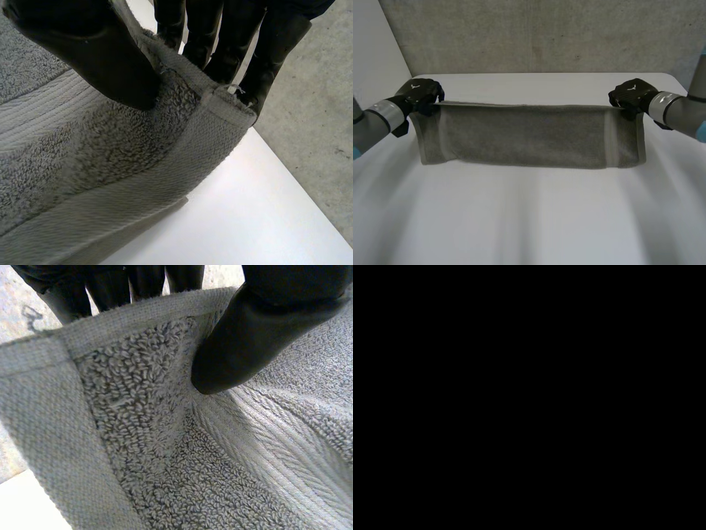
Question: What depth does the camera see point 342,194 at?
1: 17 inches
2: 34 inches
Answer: 1: 17 inches

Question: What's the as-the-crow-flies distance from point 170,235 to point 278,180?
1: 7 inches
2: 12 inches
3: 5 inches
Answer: 2: 12 inches

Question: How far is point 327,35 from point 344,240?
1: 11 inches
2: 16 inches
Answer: 2: 16 inches

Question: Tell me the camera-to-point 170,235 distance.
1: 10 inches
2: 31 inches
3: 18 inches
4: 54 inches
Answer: 1: 10 inches

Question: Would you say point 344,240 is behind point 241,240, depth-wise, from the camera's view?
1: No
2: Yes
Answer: 2: Yes

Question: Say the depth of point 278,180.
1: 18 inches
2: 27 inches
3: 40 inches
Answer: 1: 18 inches

